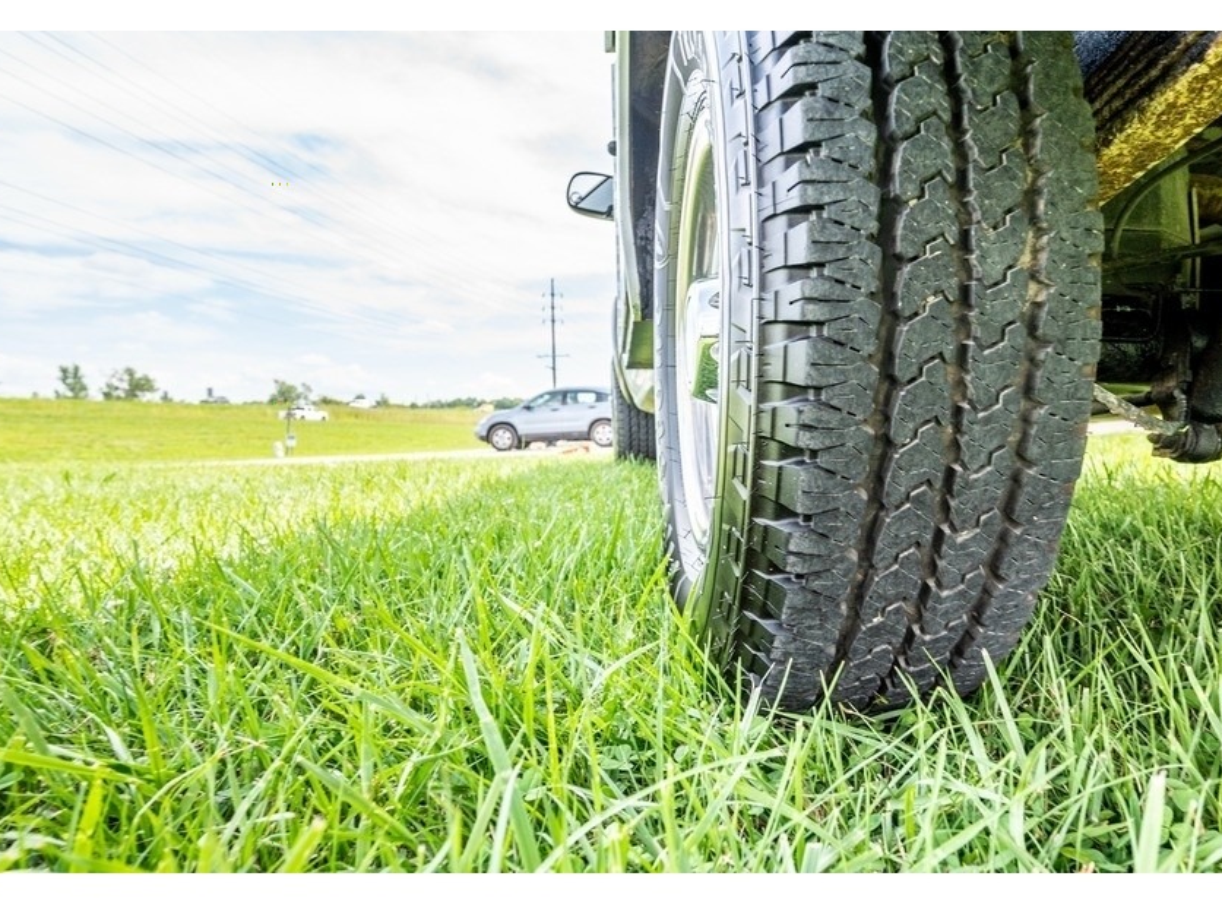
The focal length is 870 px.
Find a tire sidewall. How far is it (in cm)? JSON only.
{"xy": [730, 126], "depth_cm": 67.1}
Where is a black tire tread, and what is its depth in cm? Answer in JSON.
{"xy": [915, 356], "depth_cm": 64.3}
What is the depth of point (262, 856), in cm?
60.6
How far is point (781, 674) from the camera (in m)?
0.722
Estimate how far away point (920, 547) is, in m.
0.690
